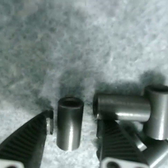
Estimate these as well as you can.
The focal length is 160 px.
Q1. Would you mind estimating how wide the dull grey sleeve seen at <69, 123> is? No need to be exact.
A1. The width of the dull grey sleeve seen at <69, 123> is 0.02 meters.

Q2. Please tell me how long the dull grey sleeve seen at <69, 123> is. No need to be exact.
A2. In the real world, the longest dimension of the dull grey sleeve seen at <69, 123> is about 0.04 meters.

